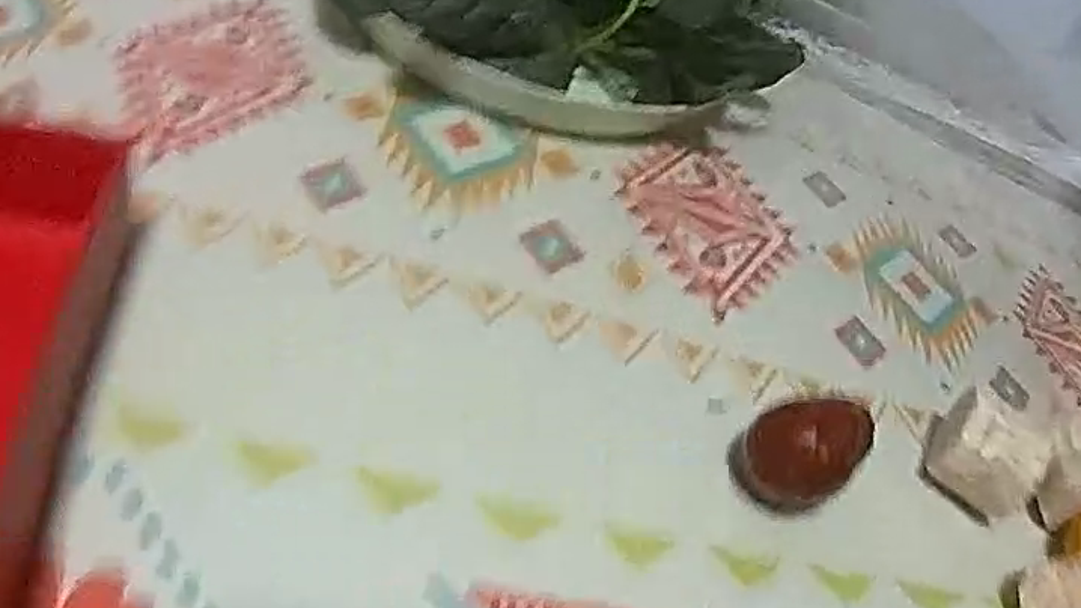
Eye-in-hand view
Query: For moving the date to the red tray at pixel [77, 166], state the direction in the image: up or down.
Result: up
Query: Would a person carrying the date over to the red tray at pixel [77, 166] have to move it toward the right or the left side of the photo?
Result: left
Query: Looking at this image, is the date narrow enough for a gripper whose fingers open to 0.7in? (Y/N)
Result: N
